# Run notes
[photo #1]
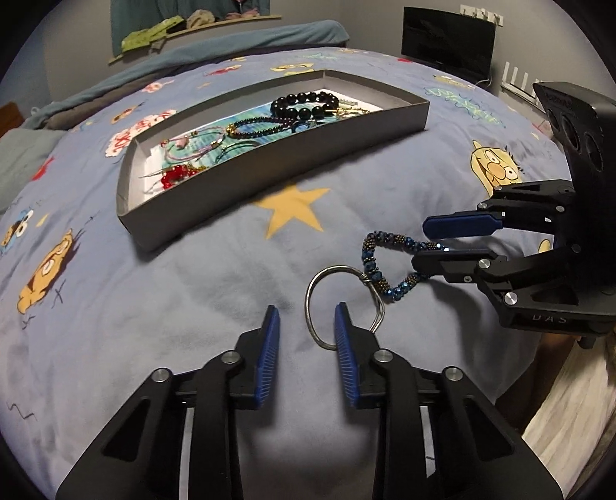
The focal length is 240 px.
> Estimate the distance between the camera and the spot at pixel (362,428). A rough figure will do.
94 mm
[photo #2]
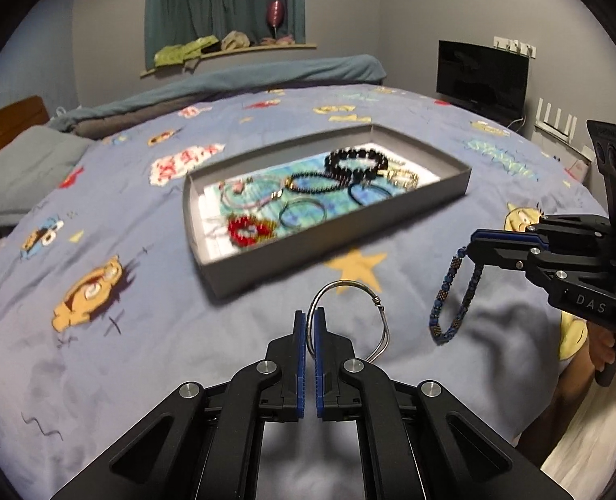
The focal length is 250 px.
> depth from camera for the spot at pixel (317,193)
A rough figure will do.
268 mm
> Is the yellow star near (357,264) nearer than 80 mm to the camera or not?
no
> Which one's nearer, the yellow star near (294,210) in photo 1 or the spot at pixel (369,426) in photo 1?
the spot at pixel (369,426) in photo 1
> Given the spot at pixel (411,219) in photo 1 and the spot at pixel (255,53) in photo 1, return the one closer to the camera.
the spot at pixel (411,219) in photo 1
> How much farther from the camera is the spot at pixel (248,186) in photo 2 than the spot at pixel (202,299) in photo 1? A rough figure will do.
178 mm
